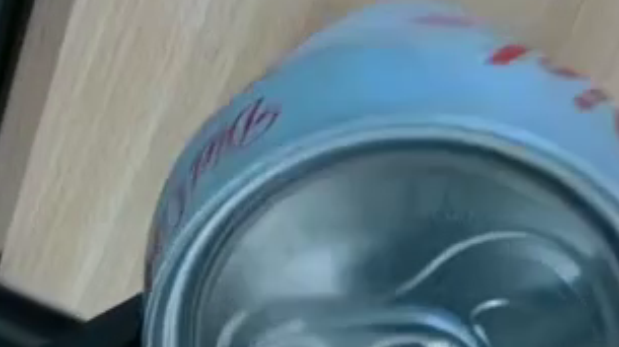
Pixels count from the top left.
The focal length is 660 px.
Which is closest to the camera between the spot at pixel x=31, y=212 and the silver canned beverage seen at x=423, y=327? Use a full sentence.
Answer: Weighing the spot at pixel x=31, y=212 against the silver canned beverage seen at x=423, y=327 for camera distance, the nearer is the silver canned beverage seen at x=423, y=327.
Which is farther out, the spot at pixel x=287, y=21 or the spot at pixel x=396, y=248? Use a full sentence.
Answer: Between the spot at pixel x=287, y=21 and the spot at pixel x=396, y=248, the object deeper in the scene is the spot at pixel x=287, y=21.
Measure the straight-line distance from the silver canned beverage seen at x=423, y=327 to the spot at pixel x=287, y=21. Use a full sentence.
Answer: The actual distance between the silver canned beverage seen at x=423, y=327 and the spot at pixel x=287, y=21 is close to 10.8cm.
